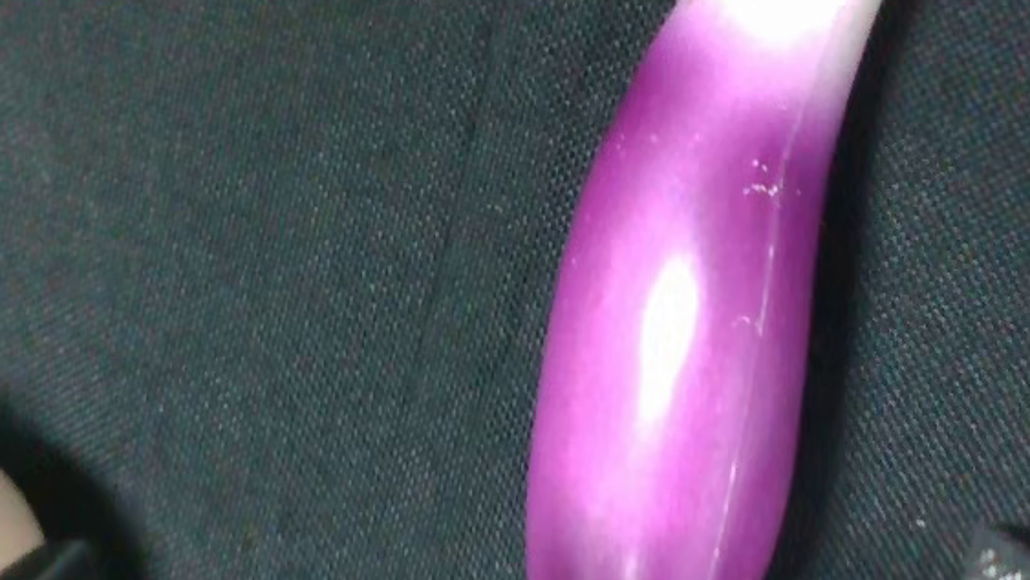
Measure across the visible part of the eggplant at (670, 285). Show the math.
Physical span ≈ 4.6 cm
Opposite edges: (560, 261), (812, 318)
Span in pixels = √((812 − 560)² + (318 − 261)²) = 258 px
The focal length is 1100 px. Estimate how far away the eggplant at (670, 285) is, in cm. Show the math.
Distance from the camera = focal length × physical span / span in pixels = 1100 × 4.6 / 258 = 19.6 cm
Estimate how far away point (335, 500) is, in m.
0.246
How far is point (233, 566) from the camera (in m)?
0.251
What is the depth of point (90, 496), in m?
0.253
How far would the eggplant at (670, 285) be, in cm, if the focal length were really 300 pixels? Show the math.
Distance from the camera = focal length × physical span / span in pixels = 300 × 4.6 / 258 = 5.3 cm
